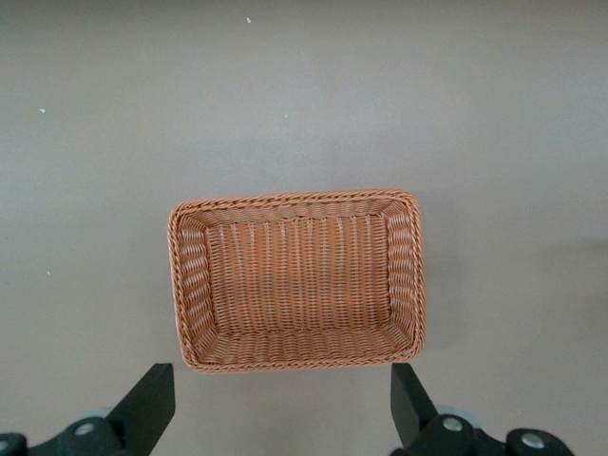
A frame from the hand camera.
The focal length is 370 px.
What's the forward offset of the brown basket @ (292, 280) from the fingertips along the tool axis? Approximately 39 centimetres.
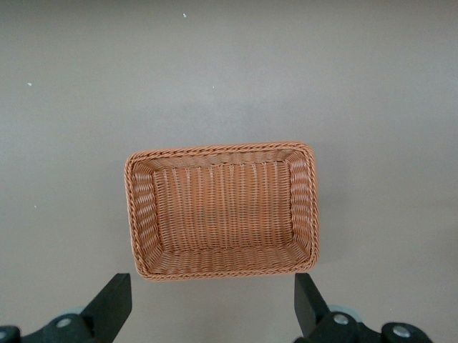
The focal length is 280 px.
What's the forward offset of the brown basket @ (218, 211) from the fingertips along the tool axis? Approximately 39 centimetres.
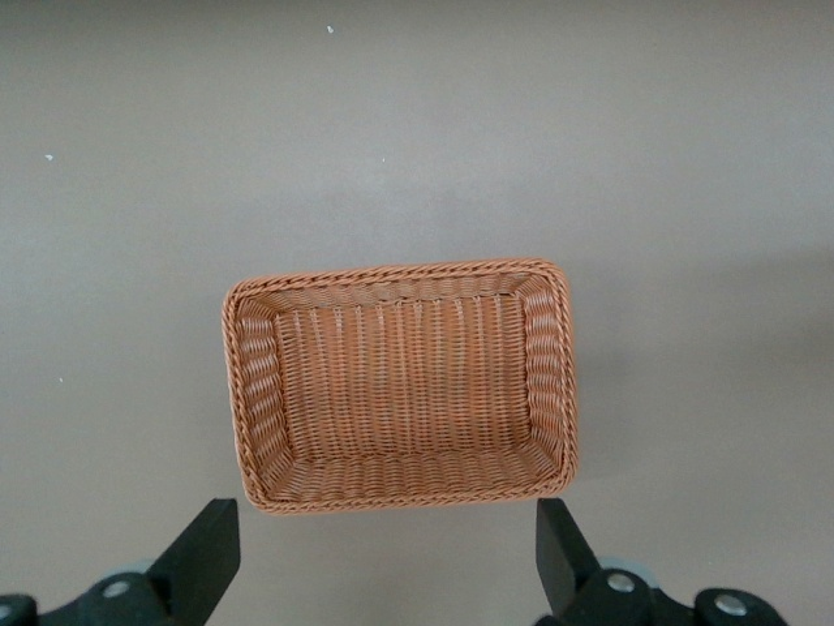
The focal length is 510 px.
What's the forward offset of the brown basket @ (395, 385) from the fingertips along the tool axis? Approximately 39 centimetres.
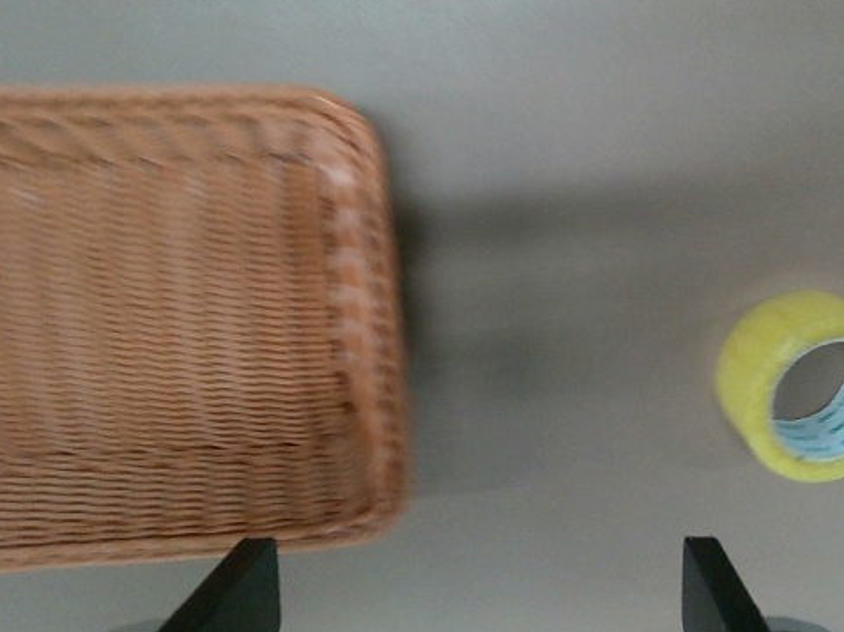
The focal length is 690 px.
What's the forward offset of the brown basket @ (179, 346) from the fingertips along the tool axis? Approximately 23 centimetres.
